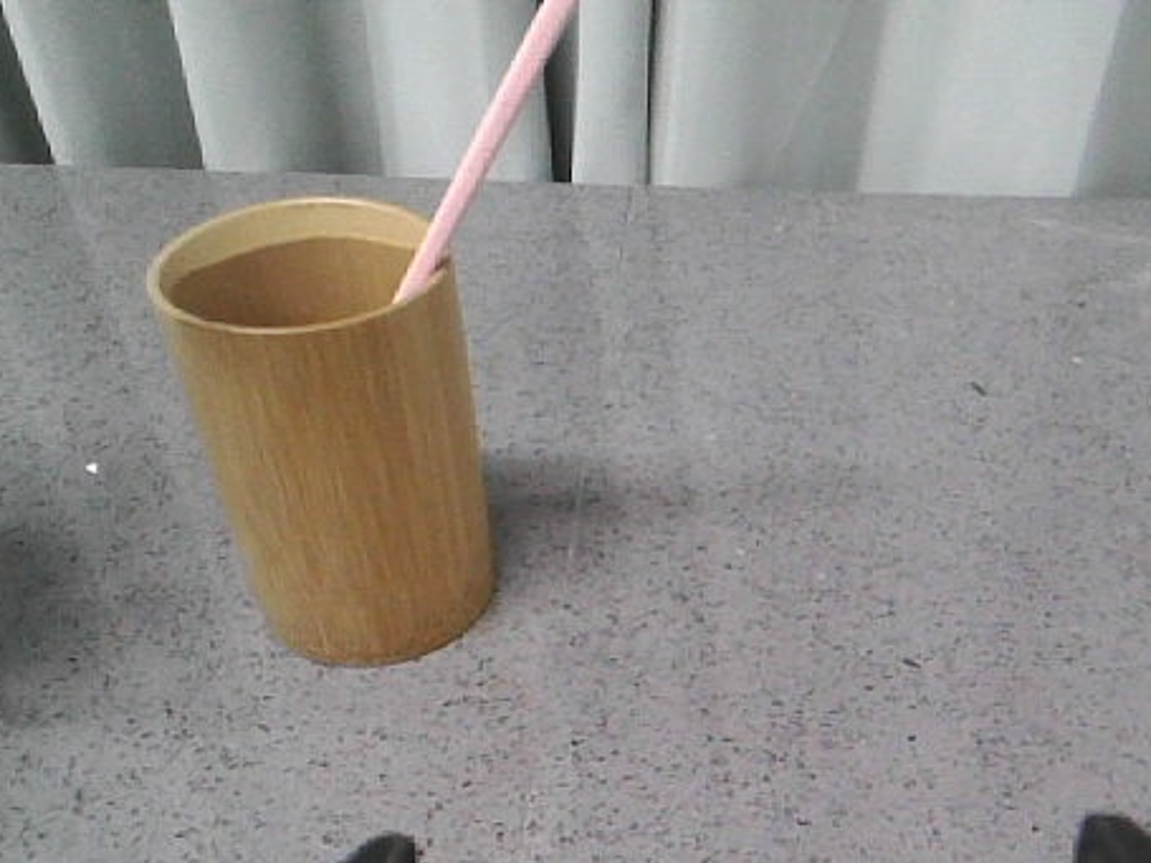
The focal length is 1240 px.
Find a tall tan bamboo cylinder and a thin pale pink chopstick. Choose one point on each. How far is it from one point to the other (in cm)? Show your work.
Tall tan bamboo cylinder: at (332, 403), depth: about 34.0 cm
Thin pale pink chopstick: at (466, 170), depth: about 33.8 cm
Offset in the image plane: about 7.3 cm
Depth offset = 34.0 - 33.8 = 0.2 cm
Total distance = sqrt(offset in the image plane^2 + depth offset^2) = sqrt(7.3^2 + 0.2^2) = 7.3 cm
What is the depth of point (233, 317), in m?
0.378
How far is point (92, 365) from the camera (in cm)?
53.5
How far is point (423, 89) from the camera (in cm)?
66.7
